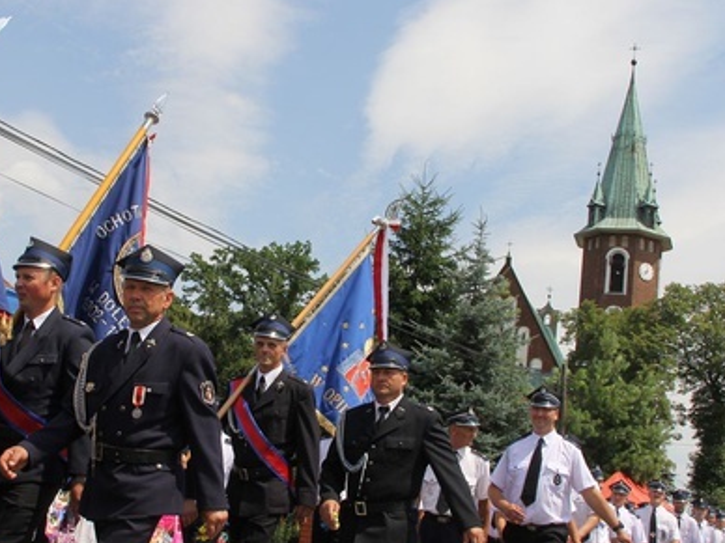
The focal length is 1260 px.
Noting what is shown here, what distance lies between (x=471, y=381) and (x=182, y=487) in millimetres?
20956

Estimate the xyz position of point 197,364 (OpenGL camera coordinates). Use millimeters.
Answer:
(-771, -436, -5826)

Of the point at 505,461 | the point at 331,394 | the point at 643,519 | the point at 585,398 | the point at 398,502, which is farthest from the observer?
the point at 585,398

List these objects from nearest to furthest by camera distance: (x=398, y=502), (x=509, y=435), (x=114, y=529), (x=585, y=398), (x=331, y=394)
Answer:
(x=114, y=529) → (x=398, y=502) → (x=331, y=394) → (x=509, y=435) → (x=585, y=398)

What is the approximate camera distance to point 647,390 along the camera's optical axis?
183 feet

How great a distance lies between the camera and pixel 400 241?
1173 inches

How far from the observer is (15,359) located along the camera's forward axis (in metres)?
6.47

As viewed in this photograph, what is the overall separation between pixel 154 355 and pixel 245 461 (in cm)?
267

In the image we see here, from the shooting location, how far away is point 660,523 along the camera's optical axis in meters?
17.1

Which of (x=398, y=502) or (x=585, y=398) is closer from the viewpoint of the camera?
(x=398, y=502)

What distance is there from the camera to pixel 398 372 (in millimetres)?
8020

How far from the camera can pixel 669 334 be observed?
69.6 meters

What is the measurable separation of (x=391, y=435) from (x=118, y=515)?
102 inches

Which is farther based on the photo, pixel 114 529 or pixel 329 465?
pixel 329 465

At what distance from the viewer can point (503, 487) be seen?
9.86 meters

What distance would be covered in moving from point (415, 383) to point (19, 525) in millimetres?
21430

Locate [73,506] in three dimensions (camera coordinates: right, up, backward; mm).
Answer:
(-1467, -1196, -6311)

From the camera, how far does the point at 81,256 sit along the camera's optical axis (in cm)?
948

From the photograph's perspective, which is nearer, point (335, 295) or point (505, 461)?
point (505, 461)

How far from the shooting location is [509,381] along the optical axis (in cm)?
2645

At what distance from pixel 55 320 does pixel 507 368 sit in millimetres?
20539

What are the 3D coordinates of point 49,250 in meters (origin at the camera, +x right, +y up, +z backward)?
(-1.69, 0.11, -6.73)

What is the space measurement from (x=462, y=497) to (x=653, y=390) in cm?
5022
